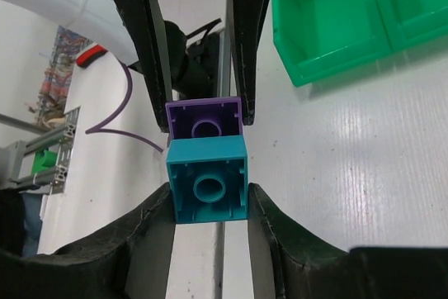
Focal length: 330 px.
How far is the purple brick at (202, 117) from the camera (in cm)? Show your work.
Real size ≈ 3.1 cm
Edges: (168, 120), (241, 115)
Apparent size = √((241 − 168)² + (120 − 115)²) = 73 px
Distance from the camera = focal length × real size / apparent size = 330 × 3.1 / 73 = 14.0 cm
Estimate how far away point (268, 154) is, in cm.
45.5
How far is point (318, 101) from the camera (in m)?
0.43
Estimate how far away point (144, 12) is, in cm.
12.1
